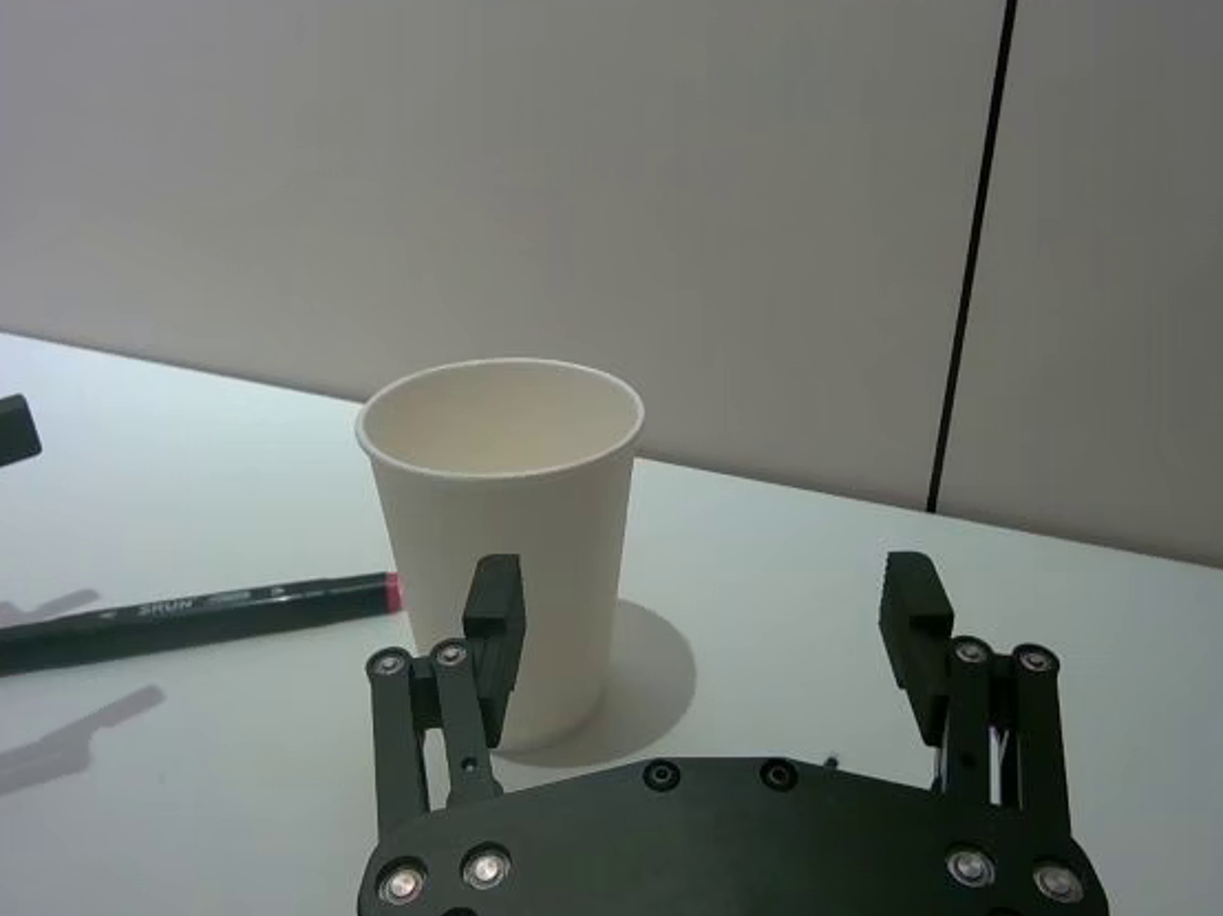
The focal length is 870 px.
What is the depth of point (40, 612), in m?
0.352
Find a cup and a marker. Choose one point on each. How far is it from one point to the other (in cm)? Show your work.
Cup: at (504, 526), depth ≈ 24.1 cm
Marker: at (184, 614), depth ≈ 32.9 cm
Difference in the image plane ≈ 14.5 cm
Depth difference = 32.9 - 24.1 = 8.8 cm
Total distance = √(difference in the image plane² + depth difference²) = √(14.5² + 8.8²) = 17.0 cm
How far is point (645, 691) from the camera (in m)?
0.318
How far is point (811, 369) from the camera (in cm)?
43.4
